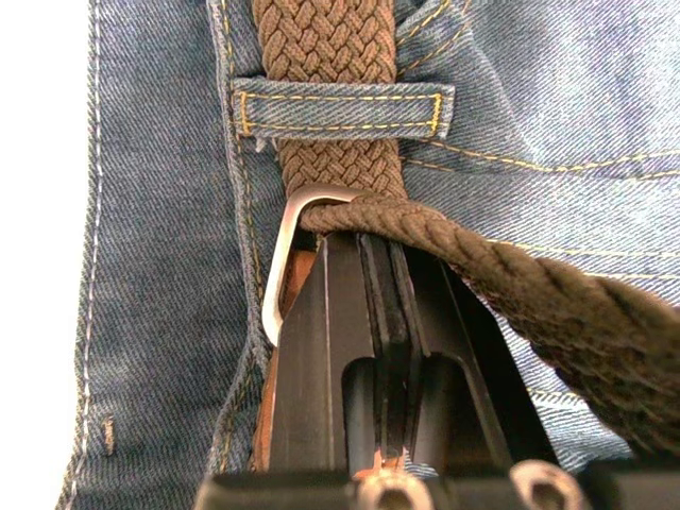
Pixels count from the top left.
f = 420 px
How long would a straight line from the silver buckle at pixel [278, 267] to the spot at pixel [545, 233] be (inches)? Approx. 2.7 inches
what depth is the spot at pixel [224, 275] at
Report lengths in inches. Approx. 3.8 inches
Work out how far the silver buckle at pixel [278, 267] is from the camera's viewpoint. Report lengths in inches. Approx. 3.5 inches
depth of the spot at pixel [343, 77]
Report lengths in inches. Approx. 3.6 inches
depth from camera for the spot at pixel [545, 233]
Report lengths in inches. Approx. 4.2 inches
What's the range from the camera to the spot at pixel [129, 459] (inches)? Approx. 3.5 inches
